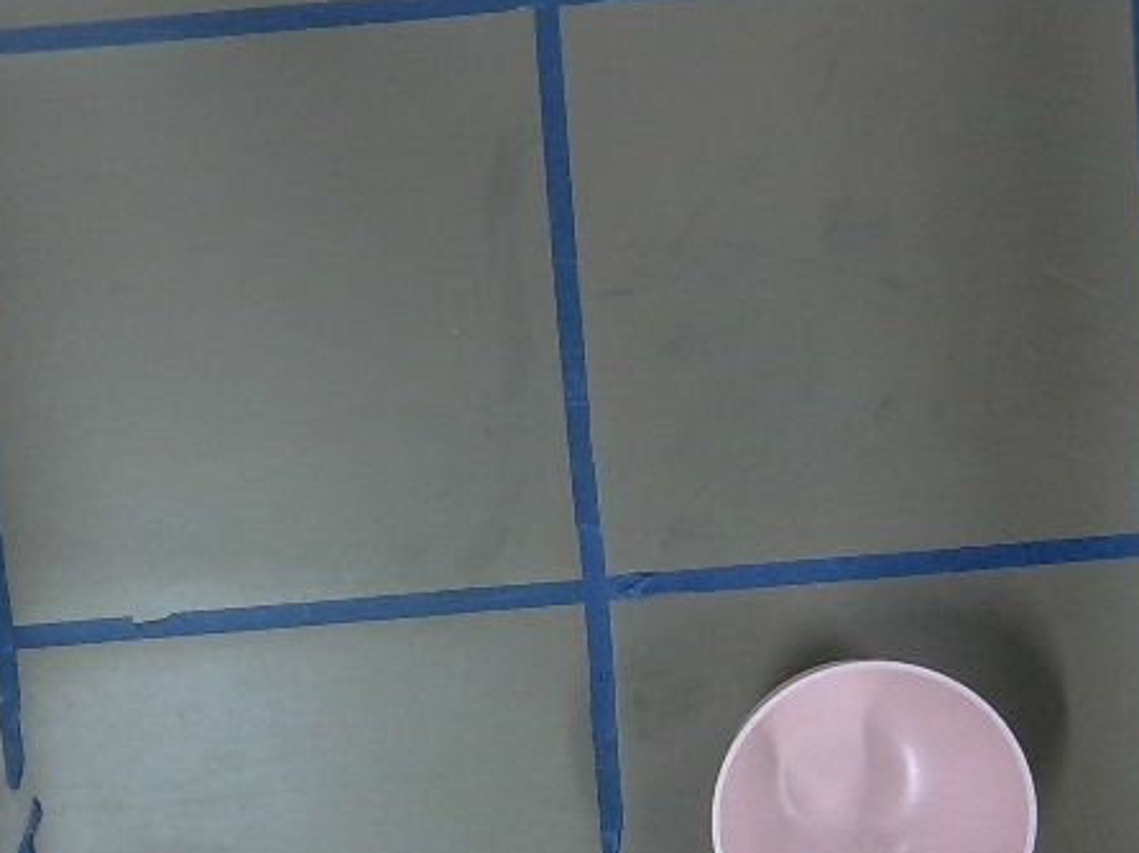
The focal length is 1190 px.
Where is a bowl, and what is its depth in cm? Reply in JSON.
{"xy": [874, 803], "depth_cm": 48.5}
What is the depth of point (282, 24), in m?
0.468
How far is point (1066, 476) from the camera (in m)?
0.480
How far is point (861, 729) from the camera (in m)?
0.483
